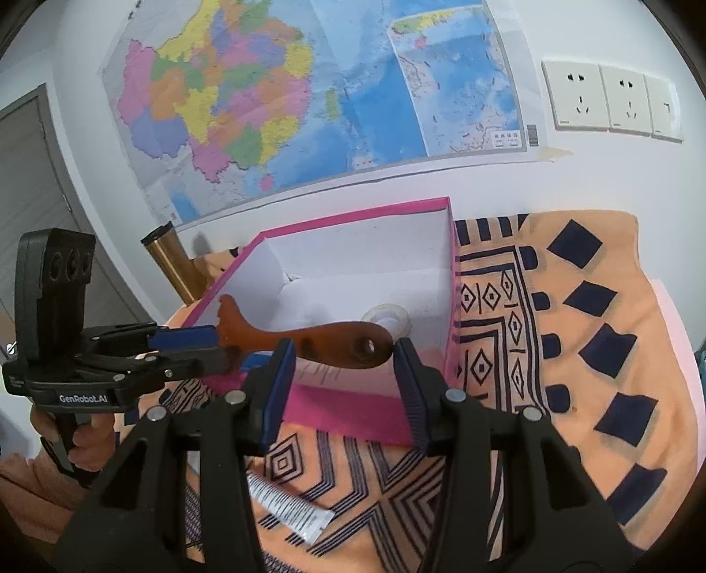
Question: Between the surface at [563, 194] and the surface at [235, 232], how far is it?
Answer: around 60.7 centimeters

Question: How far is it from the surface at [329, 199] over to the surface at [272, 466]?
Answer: around 37.4 centimeters

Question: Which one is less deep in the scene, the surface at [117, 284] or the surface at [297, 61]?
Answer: the surface at [297, 61]

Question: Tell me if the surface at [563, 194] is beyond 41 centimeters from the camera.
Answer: no

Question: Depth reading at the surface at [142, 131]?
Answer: around 47.9 centimeters

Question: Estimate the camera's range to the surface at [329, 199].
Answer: around 41.8 centimeters

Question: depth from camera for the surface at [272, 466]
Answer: around 21.5 centimeters

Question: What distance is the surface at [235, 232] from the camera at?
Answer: around 56.3 centimeters

